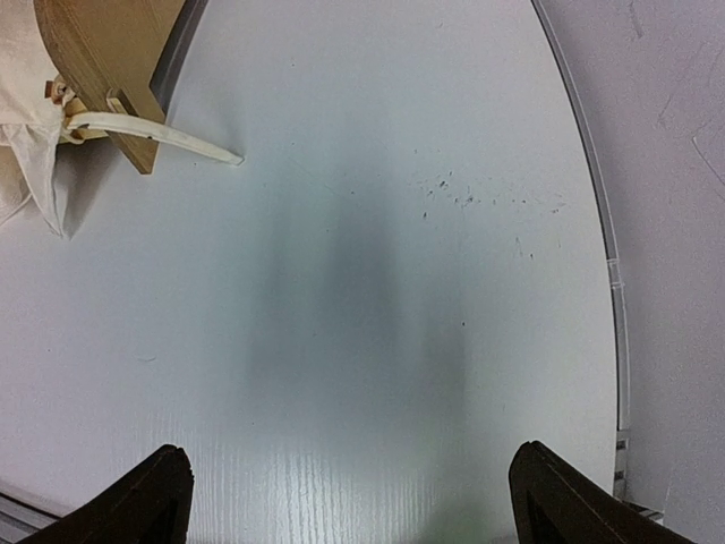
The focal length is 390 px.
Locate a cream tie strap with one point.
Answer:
(170, 138)

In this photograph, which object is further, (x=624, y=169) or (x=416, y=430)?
(x=624, y=169)

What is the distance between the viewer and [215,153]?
11.00 inches

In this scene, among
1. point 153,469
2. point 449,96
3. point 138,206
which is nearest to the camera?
point 153,469

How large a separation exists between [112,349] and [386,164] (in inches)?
10.42

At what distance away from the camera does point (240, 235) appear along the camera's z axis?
288 mm

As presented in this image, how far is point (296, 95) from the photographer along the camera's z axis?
0.325 meters

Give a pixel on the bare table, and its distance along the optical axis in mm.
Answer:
[397,283], 284 mm

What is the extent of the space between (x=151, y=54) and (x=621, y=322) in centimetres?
46.8

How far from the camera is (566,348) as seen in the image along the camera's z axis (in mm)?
277

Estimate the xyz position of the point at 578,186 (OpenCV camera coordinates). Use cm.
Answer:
(20.9, -8.1, 31.7)

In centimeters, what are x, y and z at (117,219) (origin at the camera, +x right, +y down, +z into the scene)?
(-20.1, -4.5, 28.6)

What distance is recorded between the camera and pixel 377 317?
10.88 inches

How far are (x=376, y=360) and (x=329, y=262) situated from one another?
0.079m

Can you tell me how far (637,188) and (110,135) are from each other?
17.43 inches

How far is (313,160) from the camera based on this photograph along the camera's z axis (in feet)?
1.009

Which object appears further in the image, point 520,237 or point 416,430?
point 520,237

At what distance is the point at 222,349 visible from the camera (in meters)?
0.265

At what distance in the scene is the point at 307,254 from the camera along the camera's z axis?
11.28 inches
